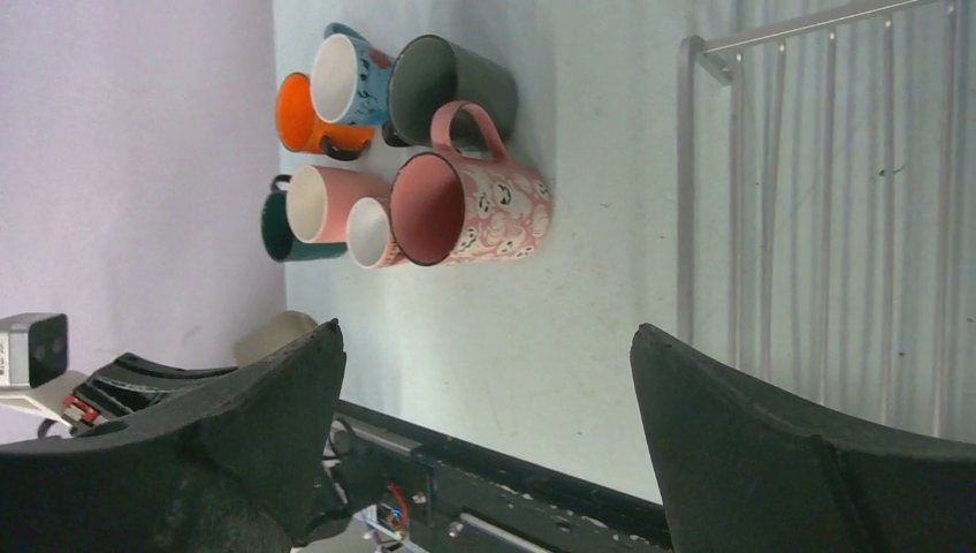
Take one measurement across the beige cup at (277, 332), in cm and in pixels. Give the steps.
Physical span ≈ 6.4 cm
Endpoints: (234, 357), (308, 315)
Span in the image = √((308 - 234)² + (357 - 315)²) = 85 px
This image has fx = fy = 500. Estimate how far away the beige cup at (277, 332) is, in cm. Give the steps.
Depth = focal length · physical span / span in the image = 500 · 6.4 / 85 = 37.6 cm
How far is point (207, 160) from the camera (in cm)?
75.3
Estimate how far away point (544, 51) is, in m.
0.438
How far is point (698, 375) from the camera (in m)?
0.102
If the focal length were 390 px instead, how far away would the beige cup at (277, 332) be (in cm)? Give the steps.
Depth = focal length · physical span / span in the image = 390 · 6.4 / 85 = 29.4 cm
